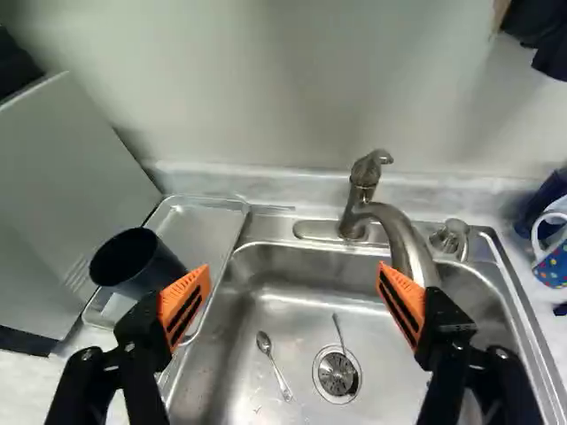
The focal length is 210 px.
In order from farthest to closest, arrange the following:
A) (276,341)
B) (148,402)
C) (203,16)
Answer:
(276,341)
(203,16)
(148,402)

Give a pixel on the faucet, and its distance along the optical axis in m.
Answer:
[404, 239], 0.230 m

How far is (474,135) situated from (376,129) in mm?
173

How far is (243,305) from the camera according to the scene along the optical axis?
525 millimetres

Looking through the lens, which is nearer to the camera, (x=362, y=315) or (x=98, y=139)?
(x=98, y=139)

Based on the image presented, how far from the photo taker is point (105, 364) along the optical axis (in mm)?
102

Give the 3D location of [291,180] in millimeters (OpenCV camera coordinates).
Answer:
(2, -96, 494)

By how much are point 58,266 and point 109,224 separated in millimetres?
106

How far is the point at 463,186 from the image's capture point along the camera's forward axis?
1.430 feet

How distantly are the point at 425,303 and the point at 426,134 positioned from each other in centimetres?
38.2

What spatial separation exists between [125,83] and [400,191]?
0.598 meters

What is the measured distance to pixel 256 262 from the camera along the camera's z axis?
1.734 feet

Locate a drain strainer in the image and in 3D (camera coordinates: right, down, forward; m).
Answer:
(337, 373), at (0.108, 0.348, 0.483)

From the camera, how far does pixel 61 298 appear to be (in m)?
0.341

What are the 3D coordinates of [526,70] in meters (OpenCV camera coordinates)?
(0.346, -0.221, 0.291)

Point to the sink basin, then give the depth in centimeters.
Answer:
(292,311), 57.0 centimeters

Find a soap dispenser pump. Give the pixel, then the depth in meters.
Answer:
(451,237), 0.423 meters

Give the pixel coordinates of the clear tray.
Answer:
(206,221)

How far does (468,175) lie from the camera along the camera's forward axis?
43.8 centimetres

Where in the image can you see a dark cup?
(146,265)

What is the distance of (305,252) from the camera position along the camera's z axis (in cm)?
48.1

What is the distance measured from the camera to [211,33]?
1.044ft

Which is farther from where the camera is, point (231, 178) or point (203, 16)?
point (231, 178)
